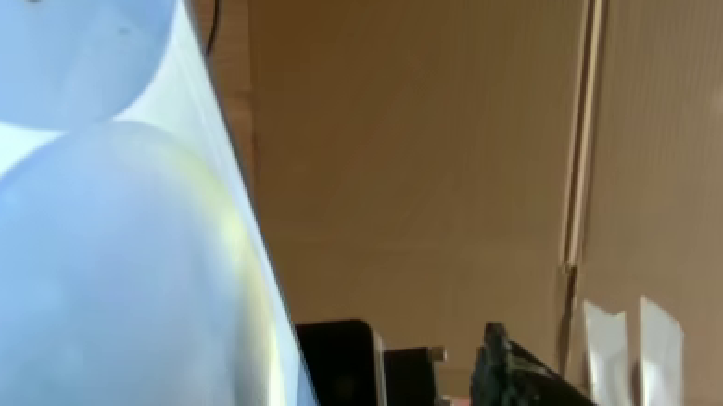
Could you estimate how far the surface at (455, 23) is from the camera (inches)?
29.5 in

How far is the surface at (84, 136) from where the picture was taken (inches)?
2.5 in

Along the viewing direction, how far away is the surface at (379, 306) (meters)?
0.889 m

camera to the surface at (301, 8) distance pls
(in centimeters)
77.8 cm

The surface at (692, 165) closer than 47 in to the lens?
yep

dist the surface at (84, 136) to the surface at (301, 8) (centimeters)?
76.0 cm

